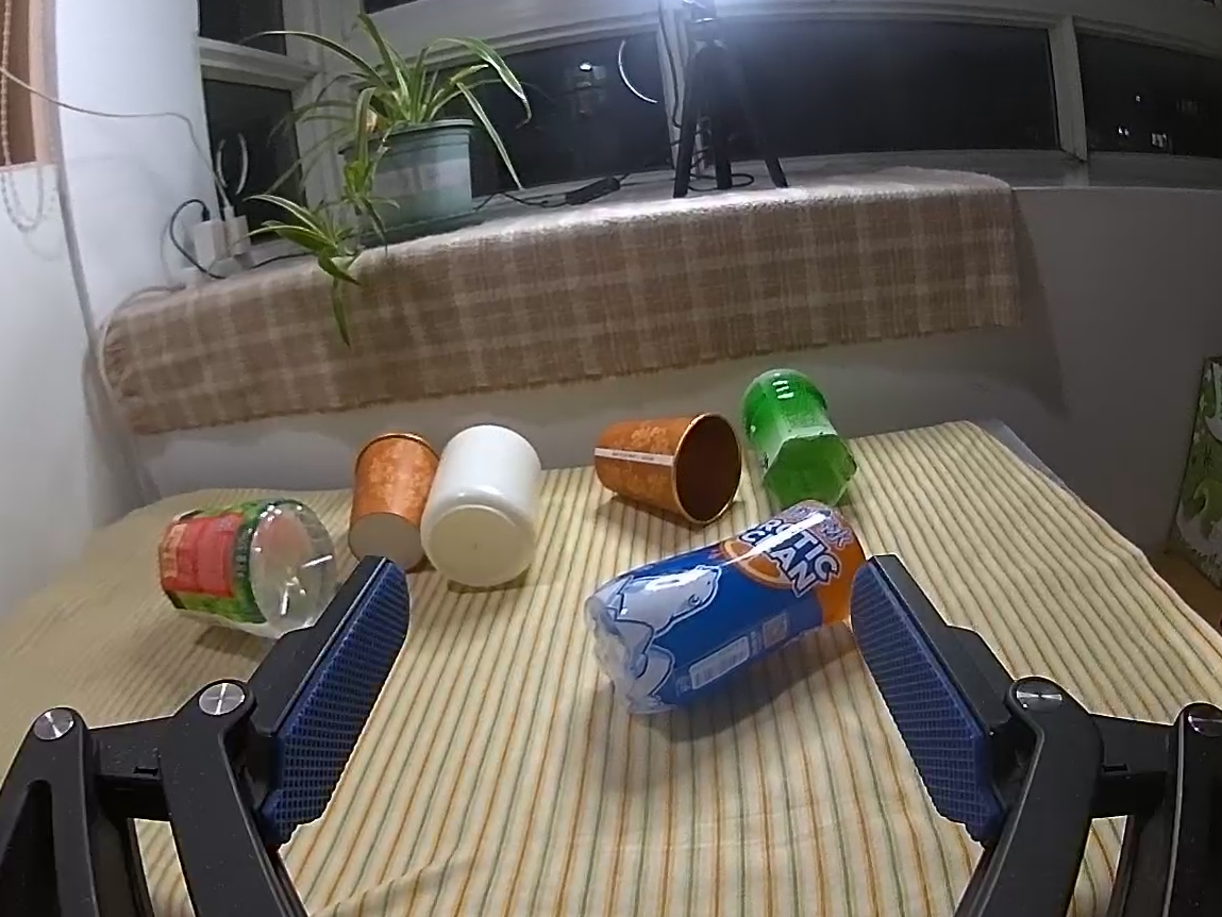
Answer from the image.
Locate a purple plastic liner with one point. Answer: not found
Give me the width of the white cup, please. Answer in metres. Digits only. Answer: 0.064
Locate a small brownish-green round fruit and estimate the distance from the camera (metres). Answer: not visible
